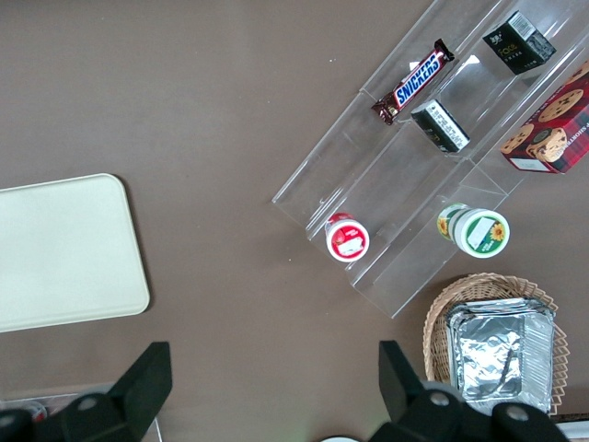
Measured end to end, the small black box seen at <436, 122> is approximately 73 mm.
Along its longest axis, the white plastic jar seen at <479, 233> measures 79 mm.
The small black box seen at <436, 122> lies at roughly 427 mm from the camera.
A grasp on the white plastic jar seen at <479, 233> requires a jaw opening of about 49 mm.
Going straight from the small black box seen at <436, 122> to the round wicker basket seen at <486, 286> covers 341 mm.
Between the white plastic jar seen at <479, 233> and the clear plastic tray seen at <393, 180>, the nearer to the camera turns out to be the white plastic jar.
